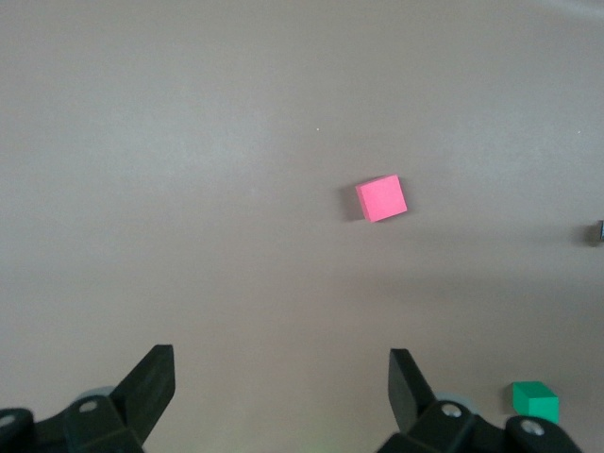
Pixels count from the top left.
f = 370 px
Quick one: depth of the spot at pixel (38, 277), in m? About 0.655 m.
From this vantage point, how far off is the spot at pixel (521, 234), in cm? About 62.8 cm.
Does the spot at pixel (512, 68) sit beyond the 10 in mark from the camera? Yes.
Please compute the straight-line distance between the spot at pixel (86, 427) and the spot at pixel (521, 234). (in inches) About 27.0 in.
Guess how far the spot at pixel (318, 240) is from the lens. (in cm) About 63.6 cm.
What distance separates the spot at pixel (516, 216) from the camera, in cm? About 62.4 cm.
